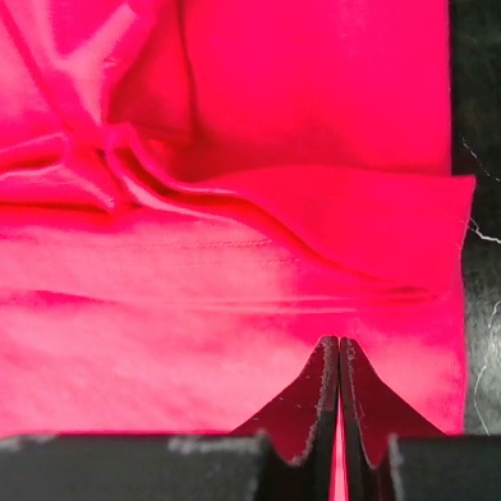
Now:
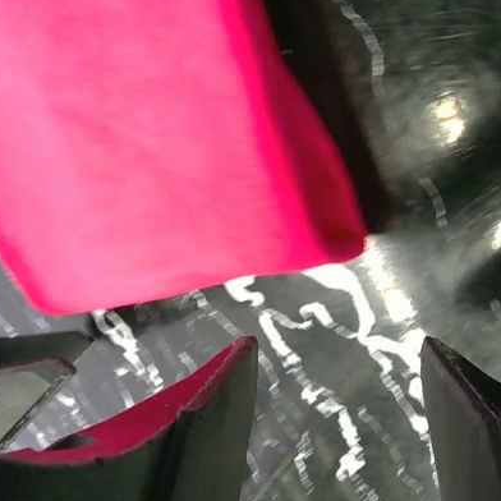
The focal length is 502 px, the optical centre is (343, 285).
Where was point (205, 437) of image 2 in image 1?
on the gripper
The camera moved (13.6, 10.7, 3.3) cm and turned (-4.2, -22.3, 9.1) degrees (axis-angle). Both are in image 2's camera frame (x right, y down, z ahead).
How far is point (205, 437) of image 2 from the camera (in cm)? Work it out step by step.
Match in image 1: it moves with the camera, so can't triangulate
Depth ~ 9.2 cm
